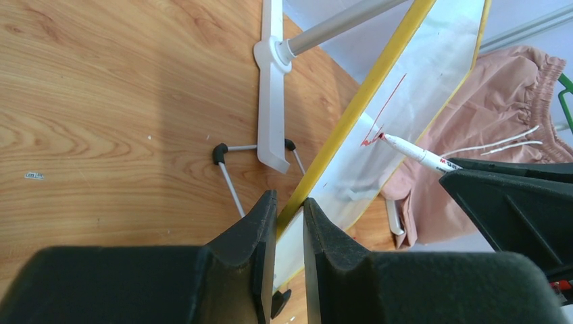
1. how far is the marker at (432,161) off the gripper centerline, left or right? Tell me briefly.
Best guess: 8.8 cm right.
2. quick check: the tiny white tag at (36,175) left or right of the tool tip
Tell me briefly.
It's left for the tiny white tag at (36,175).
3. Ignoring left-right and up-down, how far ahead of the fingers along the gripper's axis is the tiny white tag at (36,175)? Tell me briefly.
The tiny white tag at (36,175): 1.8 cm.
